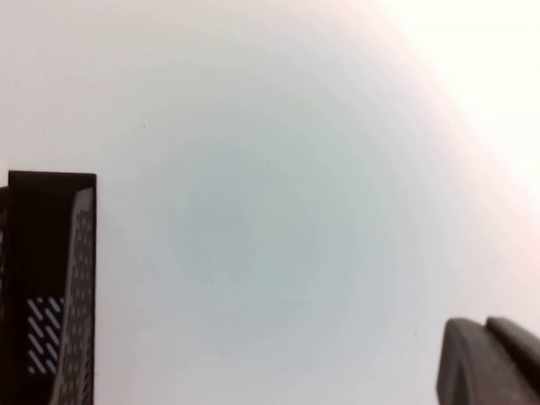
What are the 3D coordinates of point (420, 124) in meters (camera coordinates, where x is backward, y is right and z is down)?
(-0.567, 0.158, -0.082)

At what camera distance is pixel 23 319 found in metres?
0.550

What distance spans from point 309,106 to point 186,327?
0.875 feet

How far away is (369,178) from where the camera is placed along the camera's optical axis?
22.40 inches

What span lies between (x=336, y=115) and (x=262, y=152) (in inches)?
3.37

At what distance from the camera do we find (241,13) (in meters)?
0.542

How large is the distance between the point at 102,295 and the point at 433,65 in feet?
1.374

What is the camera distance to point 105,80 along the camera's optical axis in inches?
21.20

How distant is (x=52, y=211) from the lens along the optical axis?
0.544 m

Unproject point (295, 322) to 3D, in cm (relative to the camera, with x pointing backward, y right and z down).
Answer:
(-57.9, 2.8, 13.0)

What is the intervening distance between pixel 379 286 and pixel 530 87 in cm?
26.3

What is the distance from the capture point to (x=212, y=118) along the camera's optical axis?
55.0cm

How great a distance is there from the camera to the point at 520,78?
571 millimetres

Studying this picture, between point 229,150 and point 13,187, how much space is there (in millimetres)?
218

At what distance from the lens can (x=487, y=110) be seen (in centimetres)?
57.2

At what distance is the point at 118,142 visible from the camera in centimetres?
54.5

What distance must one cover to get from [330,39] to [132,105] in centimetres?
21.2

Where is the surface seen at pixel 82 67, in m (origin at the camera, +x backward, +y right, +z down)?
(-0.536, -0.187, -0.134)
